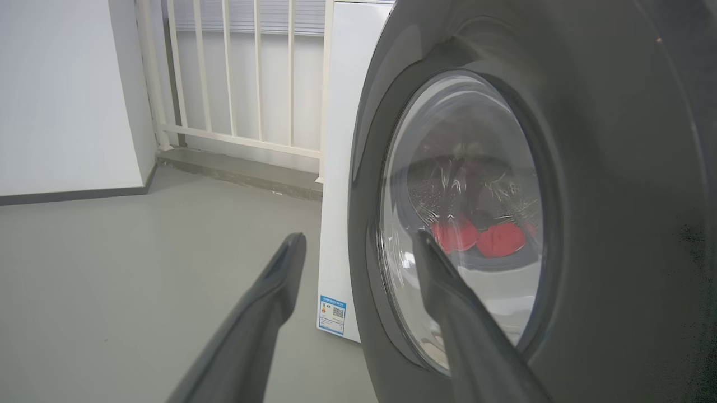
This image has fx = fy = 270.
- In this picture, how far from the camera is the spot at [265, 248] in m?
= 0.91
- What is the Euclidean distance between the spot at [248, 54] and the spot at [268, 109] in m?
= 0.24
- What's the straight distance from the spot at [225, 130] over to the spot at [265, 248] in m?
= 0.75
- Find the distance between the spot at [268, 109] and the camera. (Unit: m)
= 1.24
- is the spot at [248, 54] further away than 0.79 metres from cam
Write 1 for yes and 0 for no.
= 1
